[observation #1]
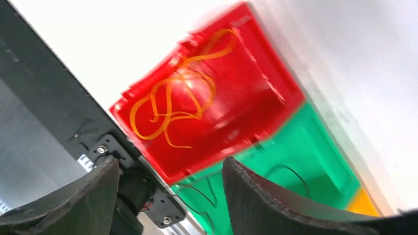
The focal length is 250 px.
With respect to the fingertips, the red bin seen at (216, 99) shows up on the right side of the frame.
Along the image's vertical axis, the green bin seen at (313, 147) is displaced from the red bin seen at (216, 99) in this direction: down.
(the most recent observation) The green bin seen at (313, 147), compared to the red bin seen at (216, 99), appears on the right side in the image.
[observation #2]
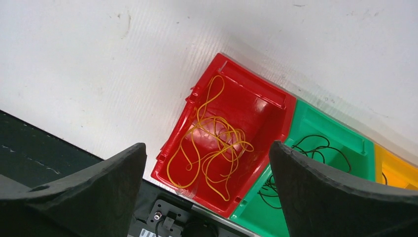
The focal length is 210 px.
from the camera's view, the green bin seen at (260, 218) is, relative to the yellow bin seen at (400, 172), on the left.
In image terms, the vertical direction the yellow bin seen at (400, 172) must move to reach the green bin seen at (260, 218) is down.
